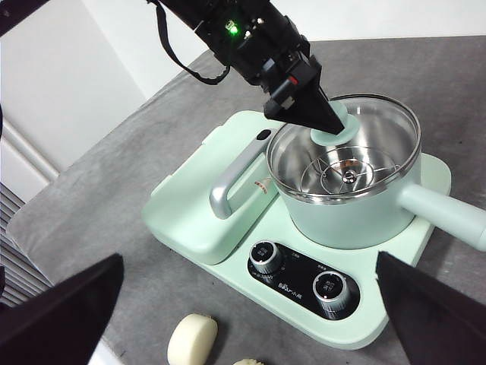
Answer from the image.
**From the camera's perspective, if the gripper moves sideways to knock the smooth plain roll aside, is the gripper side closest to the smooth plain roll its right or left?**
left

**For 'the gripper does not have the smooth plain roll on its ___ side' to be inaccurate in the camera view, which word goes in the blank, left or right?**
left

